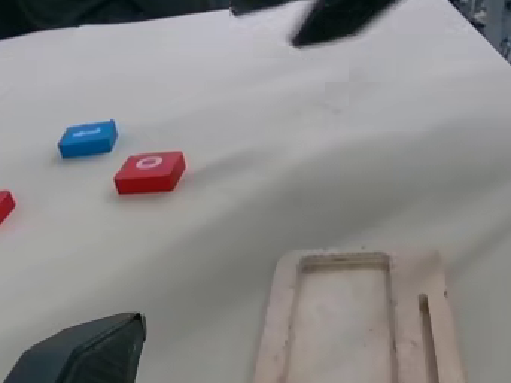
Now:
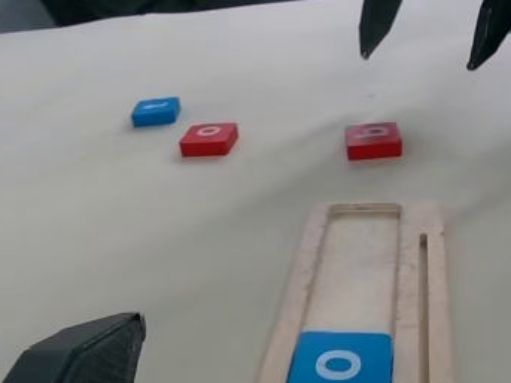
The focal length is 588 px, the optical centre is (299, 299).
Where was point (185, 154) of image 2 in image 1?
[121, 191]
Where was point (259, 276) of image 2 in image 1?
[216, 360]
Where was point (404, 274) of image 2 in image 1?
[404, 356]
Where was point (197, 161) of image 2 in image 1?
[136, 200]
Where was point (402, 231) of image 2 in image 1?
[394, 291]
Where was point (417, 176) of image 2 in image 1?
[401, 212]
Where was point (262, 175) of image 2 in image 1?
[215, 215]
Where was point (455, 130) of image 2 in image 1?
[437, 152]
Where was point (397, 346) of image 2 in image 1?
out of view
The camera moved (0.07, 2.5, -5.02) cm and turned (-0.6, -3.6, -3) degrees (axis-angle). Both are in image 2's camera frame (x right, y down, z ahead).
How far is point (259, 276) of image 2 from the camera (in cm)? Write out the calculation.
In image 1: (216, 360)
Lens distortion: small
With the camera's turn undone = (216, 360) rotated by (0.6, 3.6, 3) degrees = (251, 350)
Parallax in y = 350 − 276 = 74 px
Pixels from centre = 350 − 299 = 51 px
Depth = (focal length × move down − pixels from centre × move ahead) ÷ parallax = (588 × 2.5 − 51 × (-5.02)) ÷ 74 = (1470 − (-256.02)) ÷ 74 = 1726.02 ÷ 74 = 23.3 cm
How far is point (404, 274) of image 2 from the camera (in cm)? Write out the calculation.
In image 1: (404, 356)
Lens distortion: small
With the camera's turn undone = (404, 356) rotated by (0.6, 3.6, 3) degrees = (439, 357)
Parallax in y = 357 − 274 = 83 px
Pixels from centre = 357 − 299 = 58 px
Depth = (focal length × move down − pixels from centre × move ahead) ÷ parallax = (588 × 2.5 − 58 × (-5.02)) ÷ 83 = (1470 − (-291.16)) ÷ 83 = 1761.16 ÷ 83 = 21.2 cm
